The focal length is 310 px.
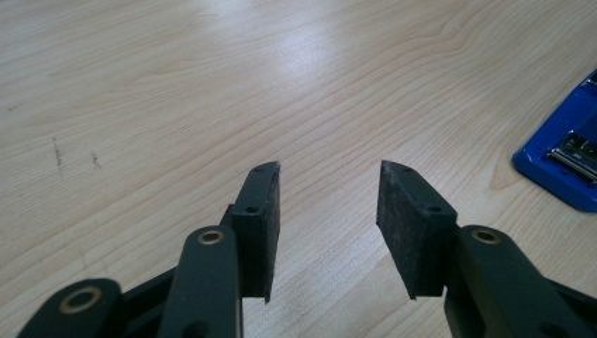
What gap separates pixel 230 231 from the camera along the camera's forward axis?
0.072 m

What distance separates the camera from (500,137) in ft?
0.647

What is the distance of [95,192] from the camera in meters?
0.185

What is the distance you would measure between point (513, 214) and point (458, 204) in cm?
2.9

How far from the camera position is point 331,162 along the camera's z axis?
7.54 inches

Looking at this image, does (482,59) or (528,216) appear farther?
(482,59)

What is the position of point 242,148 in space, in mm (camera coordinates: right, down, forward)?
(-37, -13, 201)

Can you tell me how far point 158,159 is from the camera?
198 mm

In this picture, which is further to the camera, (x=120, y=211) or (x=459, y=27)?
(x=459, y=27)

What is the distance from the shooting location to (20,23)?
0.306 m

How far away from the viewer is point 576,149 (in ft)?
0.549

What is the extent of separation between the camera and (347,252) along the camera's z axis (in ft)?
0.516

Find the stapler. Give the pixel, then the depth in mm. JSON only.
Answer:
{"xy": [562, 159], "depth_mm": 167}

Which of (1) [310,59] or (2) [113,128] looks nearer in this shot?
(2) [113,128]

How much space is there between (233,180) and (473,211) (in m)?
0.139

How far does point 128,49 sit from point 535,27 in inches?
14.26

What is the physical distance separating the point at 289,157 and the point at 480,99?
0.145 metres

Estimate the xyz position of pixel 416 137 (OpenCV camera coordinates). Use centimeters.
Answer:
(7.7, -2.1, 20.0)
